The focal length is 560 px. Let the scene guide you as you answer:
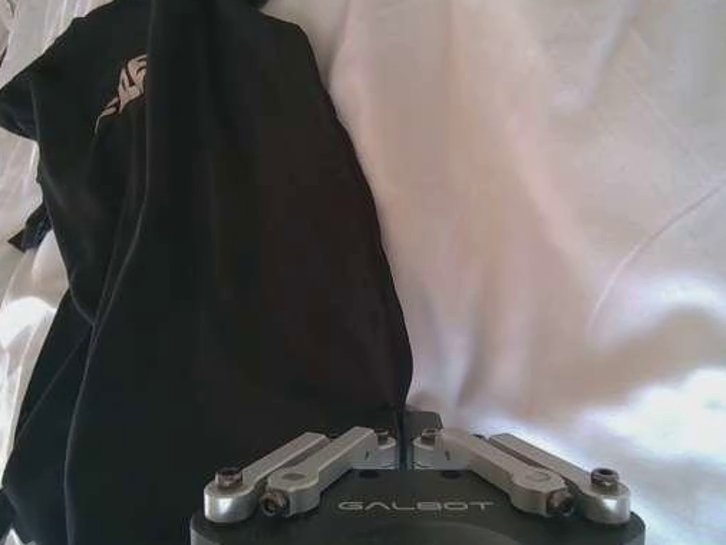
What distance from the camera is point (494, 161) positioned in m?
0.23

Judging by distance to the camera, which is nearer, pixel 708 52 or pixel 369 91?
pixel 708 52

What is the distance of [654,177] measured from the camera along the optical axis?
0.18m

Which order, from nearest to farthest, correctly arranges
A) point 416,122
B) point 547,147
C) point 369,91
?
point 547,147 < point 416,122 < point 369,91

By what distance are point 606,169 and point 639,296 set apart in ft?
0.15

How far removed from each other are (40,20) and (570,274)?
1222mm

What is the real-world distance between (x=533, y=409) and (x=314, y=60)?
239mm

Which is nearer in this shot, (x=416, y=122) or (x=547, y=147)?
(x=547, y=147)

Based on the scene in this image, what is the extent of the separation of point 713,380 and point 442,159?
0.14 m

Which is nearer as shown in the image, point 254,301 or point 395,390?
point 395,390

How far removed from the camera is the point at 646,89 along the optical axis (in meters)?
0.20

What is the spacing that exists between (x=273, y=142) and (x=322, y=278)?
94 millimetres

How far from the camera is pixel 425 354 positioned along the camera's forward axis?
22.1 centimetres

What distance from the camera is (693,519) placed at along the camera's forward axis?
158 millimetres

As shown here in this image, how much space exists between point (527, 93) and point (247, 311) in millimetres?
164

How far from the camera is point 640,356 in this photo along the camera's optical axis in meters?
0.17

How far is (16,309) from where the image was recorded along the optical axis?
1.709ft

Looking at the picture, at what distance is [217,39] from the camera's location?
0.38 m

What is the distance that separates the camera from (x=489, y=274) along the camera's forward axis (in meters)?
0.22

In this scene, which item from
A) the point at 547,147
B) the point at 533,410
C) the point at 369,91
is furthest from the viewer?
the point at 369,91

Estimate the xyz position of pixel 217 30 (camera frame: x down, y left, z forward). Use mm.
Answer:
(-163, 98, 384)

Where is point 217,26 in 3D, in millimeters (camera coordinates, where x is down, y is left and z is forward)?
(-167, 98, 386)

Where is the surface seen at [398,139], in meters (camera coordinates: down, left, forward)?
(-0.064, -0.017, 0.272)
